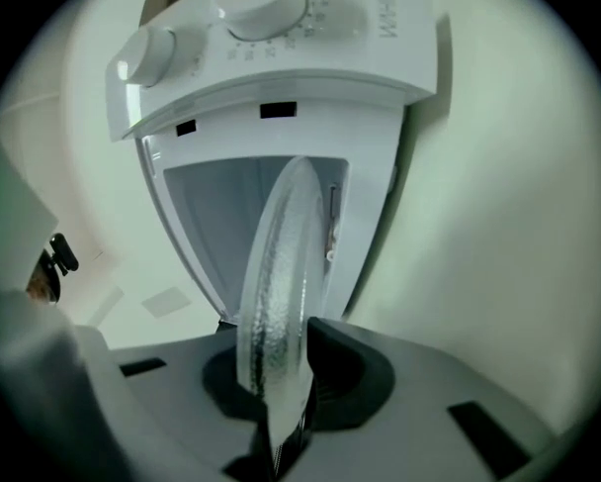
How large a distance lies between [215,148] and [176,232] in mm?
120

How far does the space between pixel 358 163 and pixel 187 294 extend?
911mm

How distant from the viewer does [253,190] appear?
0.319 metres

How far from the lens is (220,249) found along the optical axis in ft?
0.736

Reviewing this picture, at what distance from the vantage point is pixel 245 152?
0.093 metres

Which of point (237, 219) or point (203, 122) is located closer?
point (203, 122)

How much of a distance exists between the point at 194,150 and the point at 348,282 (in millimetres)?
189

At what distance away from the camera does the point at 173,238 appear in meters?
0.157

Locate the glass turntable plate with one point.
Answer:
[282, 280]

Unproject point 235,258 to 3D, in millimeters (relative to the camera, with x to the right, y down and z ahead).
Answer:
(-126, 35, 276)

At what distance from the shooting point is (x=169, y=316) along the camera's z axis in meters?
0.573

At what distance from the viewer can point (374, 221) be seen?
0.108 metres

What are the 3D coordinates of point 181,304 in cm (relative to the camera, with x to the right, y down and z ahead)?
(-64.2, 33.9, 63.9)

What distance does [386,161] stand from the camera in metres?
0.081

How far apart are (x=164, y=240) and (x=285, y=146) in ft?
2.320

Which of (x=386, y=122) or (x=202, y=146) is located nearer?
(x=386, y=122)

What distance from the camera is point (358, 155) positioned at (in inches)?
3.27

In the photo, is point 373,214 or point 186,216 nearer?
point 373,214
